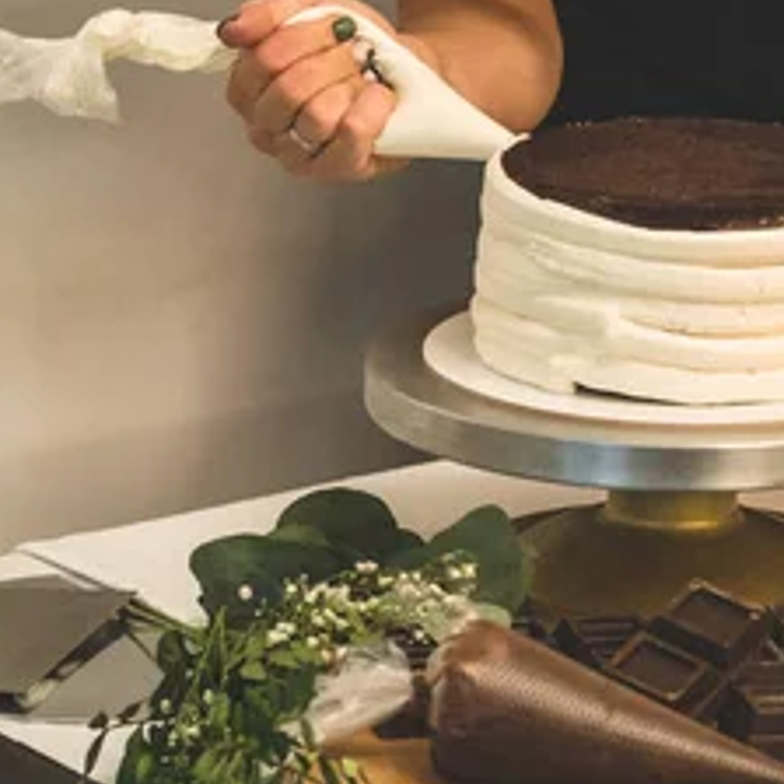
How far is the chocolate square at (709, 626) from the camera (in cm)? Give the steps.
Endpoints: (667, 606), (759, 647)
Real size ≈ 4.7 cm
Size in pixels = sqrt((759 - 667)^2 + (647 - 606)^2) = 101 px
Focal length ≈ 2850 px
Distance from the camera = focal length * real size / size in pixels = 2850 * 4.7 / 101 = 132.6 cm
